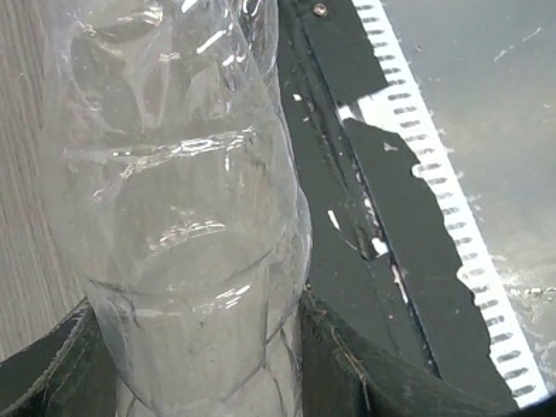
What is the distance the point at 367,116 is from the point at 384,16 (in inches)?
3.47

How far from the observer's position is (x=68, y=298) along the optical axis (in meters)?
0.298

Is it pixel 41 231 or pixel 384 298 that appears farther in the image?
pixel 384 298

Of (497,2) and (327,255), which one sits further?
(497,2)

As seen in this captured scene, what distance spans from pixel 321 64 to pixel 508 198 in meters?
0.158

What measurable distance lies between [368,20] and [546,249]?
0.203 metres

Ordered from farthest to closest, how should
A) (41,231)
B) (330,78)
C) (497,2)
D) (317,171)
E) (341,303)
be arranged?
(497,2)
(330,78)
(317,171)
(341,303)
(41,231)

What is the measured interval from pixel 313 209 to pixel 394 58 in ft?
0.449

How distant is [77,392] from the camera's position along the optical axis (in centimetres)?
8.9

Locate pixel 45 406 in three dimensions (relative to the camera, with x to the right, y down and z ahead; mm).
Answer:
(-33, 28, 75)

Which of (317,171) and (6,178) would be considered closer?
(6,178)

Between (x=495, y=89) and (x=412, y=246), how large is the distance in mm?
148

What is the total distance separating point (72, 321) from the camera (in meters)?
0.114

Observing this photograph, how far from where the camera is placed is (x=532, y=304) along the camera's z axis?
0.371 m

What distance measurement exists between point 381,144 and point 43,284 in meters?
0.233

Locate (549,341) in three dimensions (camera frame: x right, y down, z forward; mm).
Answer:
(172, 85, 365)

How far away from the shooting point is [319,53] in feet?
1.307

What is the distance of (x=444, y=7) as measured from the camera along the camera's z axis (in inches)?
17.47

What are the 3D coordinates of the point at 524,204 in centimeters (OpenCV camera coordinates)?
(16.7, -0.2, 39.8)

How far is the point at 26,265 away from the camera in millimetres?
298

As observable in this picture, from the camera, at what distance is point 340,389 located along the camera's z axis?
9.1cm

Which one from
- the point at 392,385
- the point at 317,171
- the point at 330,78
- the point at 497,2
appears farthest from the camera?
the point at 497,2

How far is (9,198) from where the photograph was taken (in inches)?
12.15
